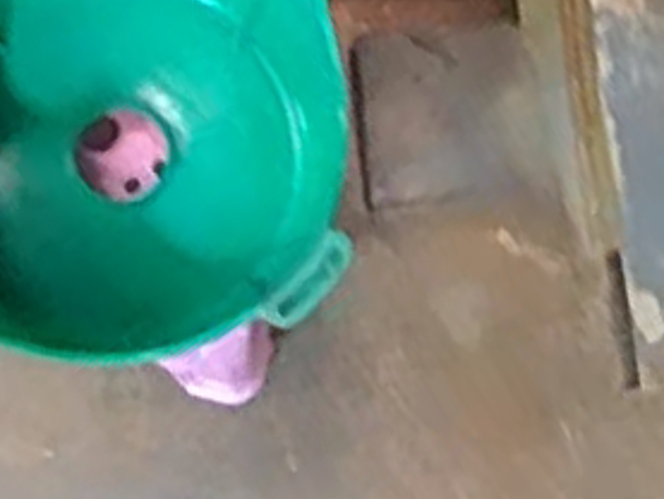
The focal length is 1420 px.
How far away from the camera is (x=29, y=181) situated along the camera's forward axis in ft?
2.446

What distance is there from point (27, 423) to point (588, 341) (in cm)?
36.0

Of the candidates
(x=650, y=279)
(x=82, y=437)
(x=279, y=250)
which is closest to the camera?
(x=650, y=279)

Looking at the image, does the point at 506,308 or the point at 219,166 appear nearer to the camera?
the point at 219,166

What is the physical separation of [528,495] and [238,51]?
0.358 metres

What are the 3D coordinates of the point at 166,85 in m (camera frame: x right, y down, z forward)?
(-0.089, -0.088, 0.757)

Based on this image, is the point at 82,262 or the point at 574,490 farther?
the point at 574,490

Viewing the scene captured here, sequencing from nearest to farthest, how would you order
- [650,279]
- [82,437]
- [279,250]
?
[650,279] < [279,250] < [82,437]

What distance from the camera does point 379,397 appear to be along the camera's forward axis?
2.963 ft

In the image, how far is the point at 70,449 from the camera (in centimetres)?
88.1

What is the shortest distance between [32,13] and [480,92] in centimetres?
28.6

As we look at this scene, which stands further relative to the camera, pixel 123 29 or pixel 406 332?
pixel 406 332

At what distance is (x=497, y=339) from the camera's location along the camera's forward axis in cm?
92.6

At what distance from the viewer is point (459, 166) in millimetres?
878

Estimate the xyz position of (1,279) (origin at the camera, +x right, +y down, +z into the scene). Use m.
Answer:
(-0.172, 0.016, 0.731)

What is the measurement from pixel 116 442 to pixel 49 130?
0.737ft

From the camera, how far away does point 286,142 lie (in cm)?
75.0

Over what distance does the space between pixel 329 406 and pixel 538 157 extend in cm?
20.2

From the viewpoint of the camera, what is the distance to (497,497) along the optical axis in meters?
0.923

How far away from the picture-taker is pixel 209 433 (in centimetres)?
89.0

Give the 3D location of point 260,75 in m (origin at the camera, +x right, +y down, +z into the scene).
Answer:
(-0.038, -0.093, 0.753)

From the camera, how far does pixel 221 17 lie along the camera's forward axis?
75.4 centimetres

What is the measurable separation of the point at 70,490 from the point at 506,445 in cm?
27.9
